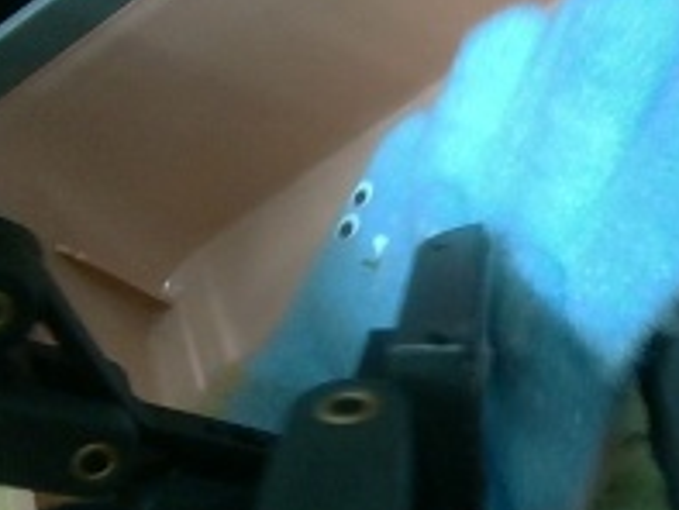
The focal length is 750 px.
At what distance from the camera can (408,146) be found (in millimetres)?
130

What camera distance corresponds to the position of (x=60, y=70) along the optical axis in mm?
188

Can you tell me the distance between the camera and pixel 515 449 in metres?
0.086

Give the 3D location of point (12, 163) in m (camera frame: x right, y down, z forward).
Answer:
(-0.078, -0.022, 0.201)

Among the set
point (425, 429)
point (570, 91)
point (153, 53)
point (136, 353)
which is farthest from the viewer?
point (136, 353)

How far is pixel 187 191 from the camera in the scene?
0.226 metres

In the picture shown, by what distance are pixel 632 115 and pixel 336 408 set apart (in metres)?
0.052

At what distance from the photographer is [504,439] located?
0.087 metres

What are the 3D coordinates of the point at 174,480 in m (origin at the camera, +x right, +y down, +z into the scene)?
(-0.018, 0.025, 0.088)

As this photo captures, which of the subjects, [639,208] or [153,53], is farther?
[153,53]

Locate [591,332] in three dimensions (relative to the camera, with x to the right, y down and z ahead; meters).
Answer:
(0.029, 0.009, 0.083)

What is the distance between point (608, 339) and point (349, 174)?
154 mm

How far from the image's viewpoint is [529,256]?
0.092 metres

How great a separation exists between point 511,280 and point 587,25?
36 millimetres

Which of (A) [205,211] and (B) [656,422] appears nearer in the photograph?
(B) [656,422]

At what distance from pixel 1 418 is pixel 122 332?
15.0 centimetres

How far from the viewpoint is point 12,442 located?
80 millimetres

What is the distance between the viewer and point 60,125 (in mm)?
198

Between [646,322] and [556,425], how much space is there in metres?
0.016

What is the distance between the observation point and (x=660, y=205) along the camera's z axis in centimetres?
8.2

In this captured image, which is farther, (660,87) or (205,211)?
(205,211)

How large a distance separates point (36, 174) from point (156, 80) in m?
0.038

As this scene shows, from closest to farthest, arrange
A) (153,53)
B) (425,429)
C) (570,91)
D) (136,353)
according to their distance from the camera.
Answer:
1. (425,429)
2. (570,91)
3. (153,53)
4. (136,353)
